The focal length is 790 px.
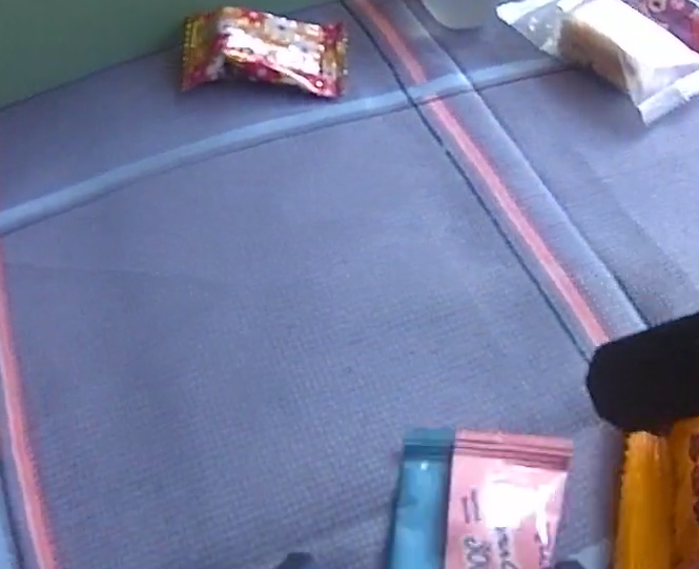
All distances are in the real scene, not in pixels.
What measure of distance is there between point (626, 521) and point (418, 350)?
2.71 inches

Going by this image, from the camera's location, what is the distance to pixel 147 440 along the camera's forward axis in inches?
7.30

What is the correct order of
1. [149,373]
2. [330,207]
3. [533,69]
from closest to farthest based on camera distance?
[149,373]
[330,207]
[533,69]

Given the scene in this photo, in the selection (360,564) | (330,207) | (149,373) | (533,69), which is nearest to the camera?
(360,564)

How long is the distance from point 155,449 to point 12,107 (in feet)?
0.488

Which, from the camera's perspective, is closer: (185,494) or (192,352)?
(185,494)

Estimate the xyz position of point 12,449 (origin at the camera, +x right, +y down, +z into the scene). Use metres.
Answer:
(-0.087, 0.039, 0.183)

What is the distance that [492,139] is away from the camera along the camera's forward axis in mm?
251

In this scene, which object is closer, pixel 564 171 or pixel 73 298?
pixel 73 298

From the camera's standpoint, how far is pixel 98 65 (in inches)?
10.54

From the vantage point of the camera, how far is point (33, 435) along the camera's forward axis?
0.185 m

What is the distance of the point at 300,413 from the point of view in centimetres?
19.0

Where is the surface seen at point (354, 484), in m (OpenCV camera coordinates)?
(0.001, 0.047, 0.179)

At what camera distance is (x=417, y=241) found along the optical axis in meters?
0.224

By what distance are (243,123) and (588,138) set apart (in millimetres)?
114

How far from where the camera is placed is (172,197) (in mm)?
232

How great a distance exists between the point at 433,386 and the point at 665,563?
0.072 m

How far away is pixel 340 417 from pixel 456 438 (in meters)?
0.037

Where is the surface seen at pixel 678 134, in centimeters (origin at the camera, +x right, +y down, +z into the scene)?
(11.5, -5.6, 25.8)

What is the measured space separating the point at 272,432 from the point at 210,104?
0.403 ft

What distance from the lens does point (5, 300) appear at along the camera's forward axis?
210 mm

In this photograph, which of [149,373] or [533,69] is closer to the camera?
[149,373]

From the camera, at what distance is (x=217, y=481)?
17.9 centimetres
